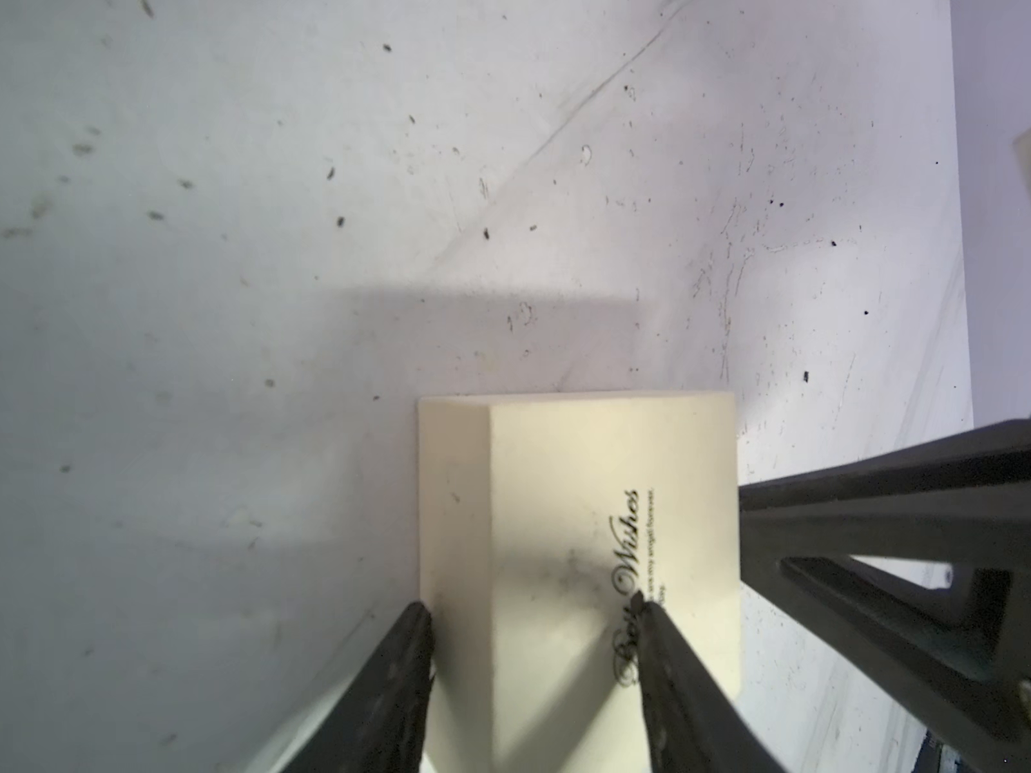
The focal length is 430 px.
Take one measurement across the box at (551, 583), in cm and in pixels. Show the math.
True size: about 8.4 cm
Edge pixels: (420, 586), (739, 581)
Size in pixels = sqrt((739 - 420)^2 + (586 - 581)^2) = 319 px
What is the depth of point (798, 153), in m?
0.225
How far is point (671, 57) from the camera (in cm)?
16.1
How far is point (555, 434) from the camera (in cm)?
8.4
